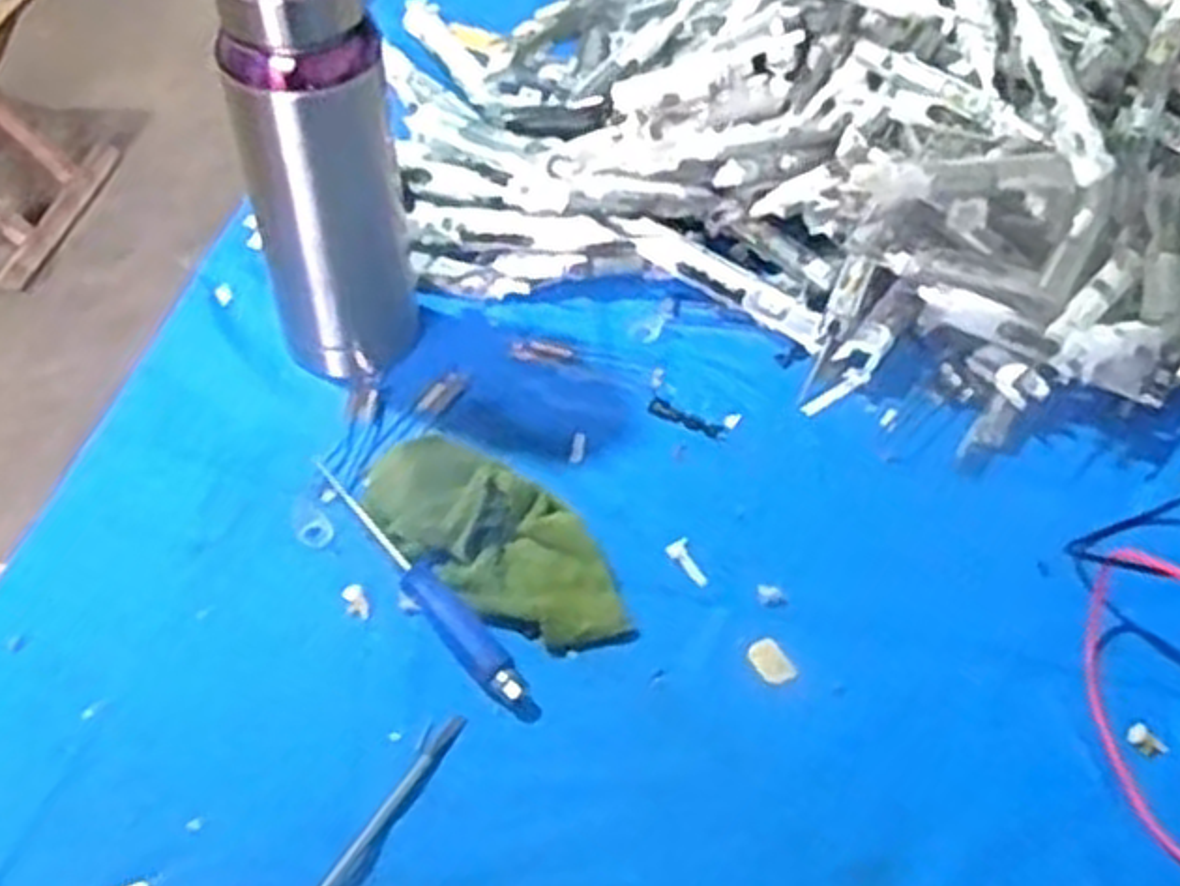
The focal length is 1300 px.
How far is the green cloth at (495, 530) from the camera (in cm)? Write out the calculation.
Edges: (389, 447), (625, 643)
Physical span ≈ 15.6 cm
Apparent span = sqrt((625 - 389)^2 + (643 - 447)^2) = 307 px
Distance = focal length * physical span / apparent span = 1300 * 15.6 / 307 = 66.1 cm
